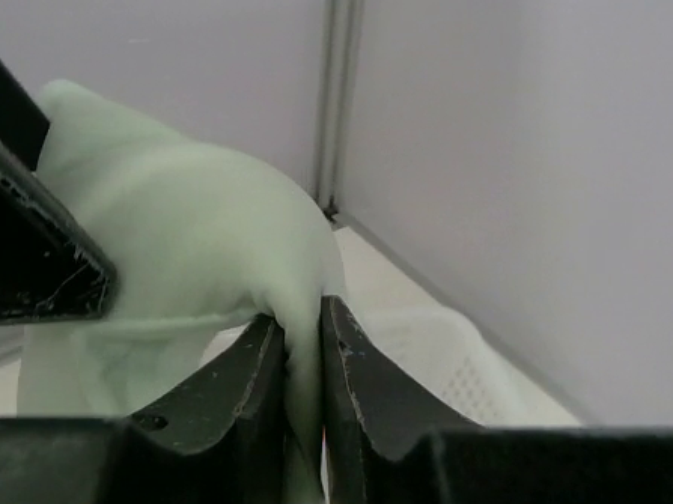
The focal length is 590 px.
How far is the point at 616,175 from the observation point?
479 mm

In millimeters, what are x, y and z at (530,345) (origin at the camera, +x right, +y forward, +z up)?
(200, 618, -96)

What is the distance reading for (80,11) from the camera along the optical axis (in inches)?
19.22

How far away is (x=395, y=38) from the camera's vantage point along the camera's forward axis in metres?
0.623

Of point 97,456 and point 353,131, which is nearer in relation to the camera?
point 97,456

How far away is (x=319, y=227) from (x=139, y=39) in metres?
0.469

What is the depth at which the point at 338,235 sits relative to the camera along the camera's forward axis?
29.45 inches

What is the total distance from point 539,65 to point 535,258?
0.182m

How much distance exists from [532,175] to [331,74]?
0.273 m

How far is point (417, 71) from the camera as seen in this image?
61.4cm

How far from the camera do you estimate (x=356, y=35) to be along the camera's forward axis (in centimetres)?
66.2

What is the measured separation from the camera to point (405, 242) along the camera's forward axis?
0.728 meters

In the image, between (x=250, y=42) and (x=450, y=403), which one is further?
(x=250, y=42)

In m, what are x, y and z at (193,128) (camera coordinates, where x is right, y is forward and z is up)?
(-0.154, 0.628, 0.133)

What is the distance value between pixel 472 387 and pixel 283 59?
402mm

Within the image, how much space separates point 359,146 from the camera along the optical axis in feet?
2.419

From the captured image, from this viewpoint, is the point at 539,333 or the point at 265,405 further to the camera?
the point at 539,333

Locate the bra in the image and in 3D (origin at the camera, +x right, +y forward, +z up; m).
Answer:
[185,242], at (-0.032, 0.126, 0.002)
